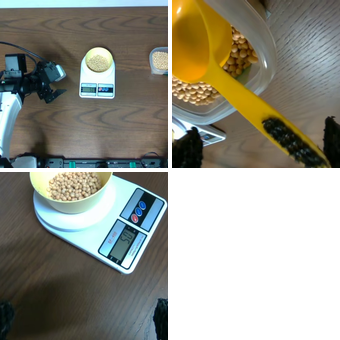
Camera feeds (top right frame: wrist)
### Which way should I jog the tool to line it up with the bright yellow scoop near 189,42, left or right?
left

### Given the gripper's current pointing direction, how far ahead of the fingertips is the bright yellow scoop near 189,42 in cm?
about 4.9 centimetres

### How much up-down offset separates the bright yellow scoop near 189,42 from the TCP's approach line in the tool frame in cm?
up 5.1 centimetres

